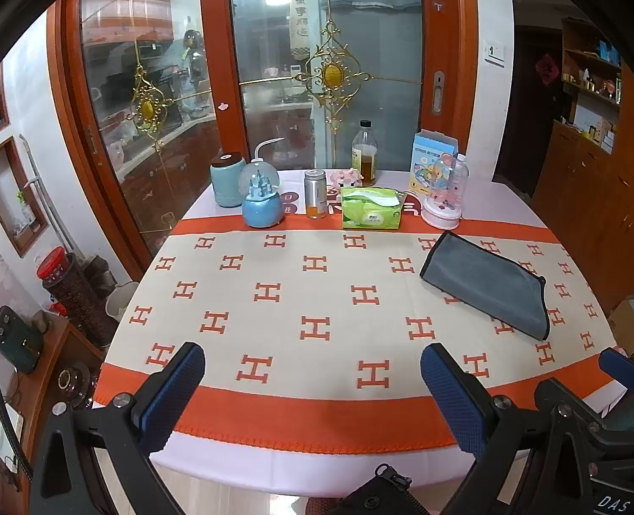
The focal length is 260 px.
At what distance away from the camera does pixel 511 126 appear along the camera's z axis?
2.273m

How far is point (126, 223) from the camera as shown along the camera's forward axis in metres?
1.081

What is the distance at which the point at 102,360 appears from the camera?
1021 millimetres

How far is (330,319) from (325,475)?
24.9 centimetres

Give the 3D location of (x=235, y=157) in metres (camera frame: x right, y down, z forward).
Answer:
(-0.221, -0.279, 0.661)

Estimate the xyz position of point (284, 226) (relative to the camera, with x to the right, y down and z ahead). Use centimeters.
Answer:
(-7.9, -7.4, 62.5)

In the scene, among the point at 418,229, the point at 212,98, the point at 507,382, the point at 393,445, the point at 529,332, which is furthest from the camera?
the point at 212,98

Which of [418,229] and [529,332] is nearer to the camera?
[529,332]

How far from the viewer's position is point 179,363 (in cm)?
8.7

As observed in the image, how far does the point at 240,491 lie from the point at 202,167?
42.20 inches

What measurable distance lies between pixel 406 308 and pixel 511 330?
0.222m

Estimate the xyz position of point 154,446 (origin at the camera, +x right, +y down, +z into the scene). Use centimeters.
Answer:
(-5.4, 6.2, 5.7)

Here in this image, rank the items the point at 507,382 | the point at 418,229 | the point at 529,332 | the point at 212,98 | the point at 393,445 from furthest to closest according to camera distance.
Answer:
the point at 212,98 > the point at 418,229 > the point at 529,332 > the point at 507,382 > the point at 393,445

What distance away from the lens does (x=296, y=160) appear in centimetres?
93.8

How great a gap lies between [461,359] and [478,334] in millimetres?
66

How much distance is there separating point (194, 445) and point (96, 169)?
4.121 ft

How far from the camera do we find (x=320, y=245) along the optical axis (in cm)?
56.9

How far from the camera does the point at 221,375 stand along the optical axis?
0.349 metres

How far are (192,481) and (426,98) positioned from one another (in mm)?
1128

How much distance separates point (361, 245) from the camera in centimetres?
56.4

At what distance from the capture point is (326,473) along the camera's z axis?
0.802ft

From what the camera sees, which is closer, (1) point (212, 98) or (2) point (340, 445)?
(2) point (340, 445)

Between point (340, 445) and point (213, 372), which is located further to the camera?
point (213, 372)
